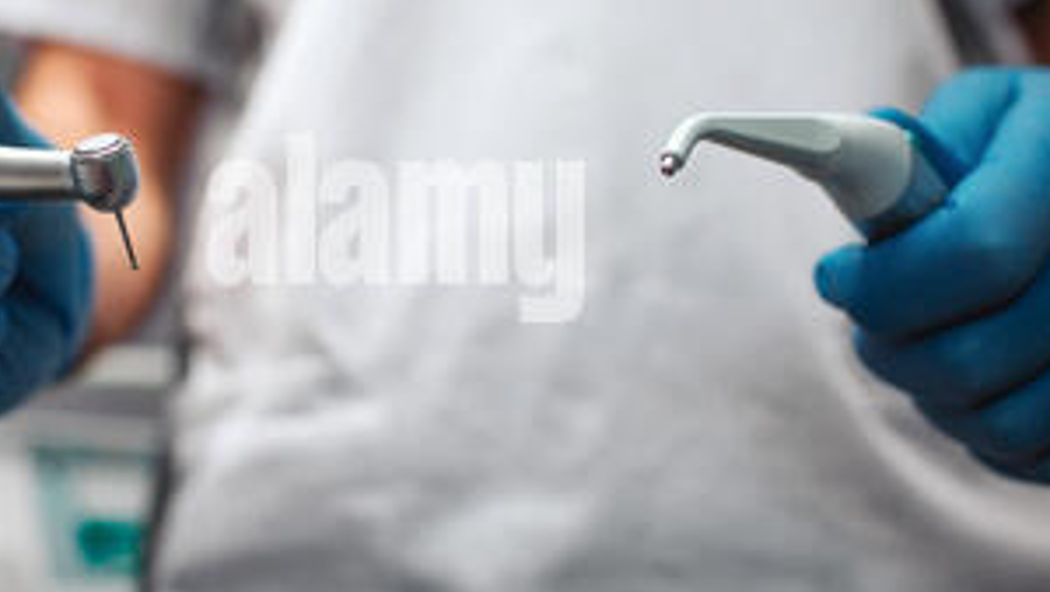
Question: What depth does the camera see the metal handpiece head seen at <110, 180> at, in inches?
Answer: ~17.1 in

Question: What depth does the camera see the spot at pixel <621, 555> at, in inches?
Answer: ~23.3 in

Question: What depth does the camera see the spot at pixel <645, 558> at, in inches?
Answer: ~23.3 in

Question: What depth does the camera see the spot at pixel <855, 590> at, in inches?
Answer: ~23.3 in

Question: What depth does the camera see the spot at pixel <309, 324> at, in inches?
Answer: ~25.1 in

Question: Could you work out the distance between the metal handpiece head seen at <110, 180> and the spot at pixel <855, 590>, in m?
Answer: ~0.290 m

